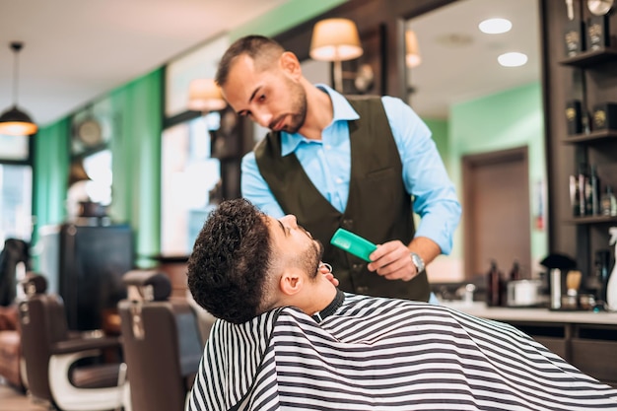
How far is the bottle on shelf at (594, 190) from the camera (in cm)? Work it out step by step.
Opposite edges: (593, 165), (593, 215)
Real size ≈ 20.2 cm
Size in the image = 215 - 165 = 50 px
Focal length ≈ 800 px
Distance = focal length * real size / size in the image = 800 * 20.2 / 50 = 323.2 cm
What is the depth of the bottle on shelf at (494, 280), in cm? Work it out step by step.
Opposite edges: (493, 260), (494, 306)
Real size ≈ 21.2 cm
Size in the image = sqrt((494 - 493)^2 + (306 - 260)^2) = 46 px
Distance = focal length * real size / size in the image = 800 * 21.2 / 46 = 368.7 cm
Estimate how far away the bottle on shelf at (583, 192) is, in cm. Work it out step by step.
Opposite edges: (584, 163), (583, 216)
Real size ≈ 21.4 cm
Size in the image = sqrt((584 - 583)^2 + (216 - 163)^2) = 53 px
Distance = focal length * real size / size in the image = 800 * 21.4 / 53 = 323.0 cm
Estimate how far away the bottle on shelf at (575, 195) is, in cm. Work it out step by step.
Opposite edges: (573, 174), (575, 217)
Real size ≈ 17.1 cm
Size in the image = sqrt((575 - 573)^2 + (217 - 174)^2) = 43 px
Distance = focal length * real size / size in the image = 800 * 17.1 / 43 = 318.1 cm
